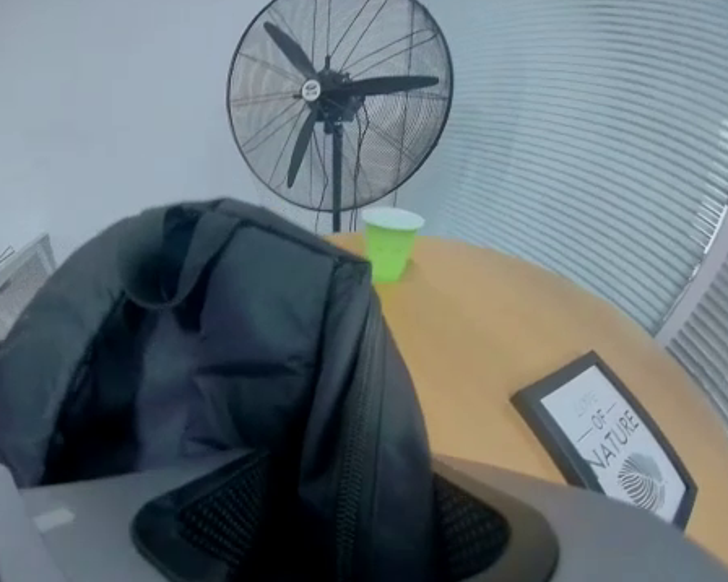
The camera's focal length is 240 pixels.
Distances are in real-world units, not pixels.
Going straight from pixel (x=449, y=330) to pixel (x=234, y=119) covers 1.00 m.
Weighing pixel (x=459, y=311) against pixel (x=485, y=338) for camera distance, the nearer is pixel (x=485, y=338).
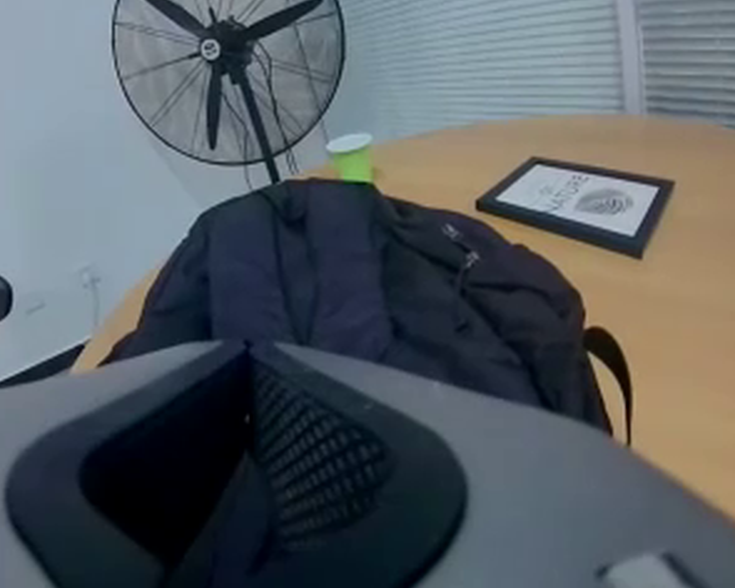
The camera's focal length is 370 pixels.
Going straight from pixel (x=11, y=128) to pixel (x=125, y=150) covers 0.44 m.
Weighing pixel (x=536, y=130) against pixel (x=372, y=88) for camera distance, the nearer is pixel (x=536, y=130).
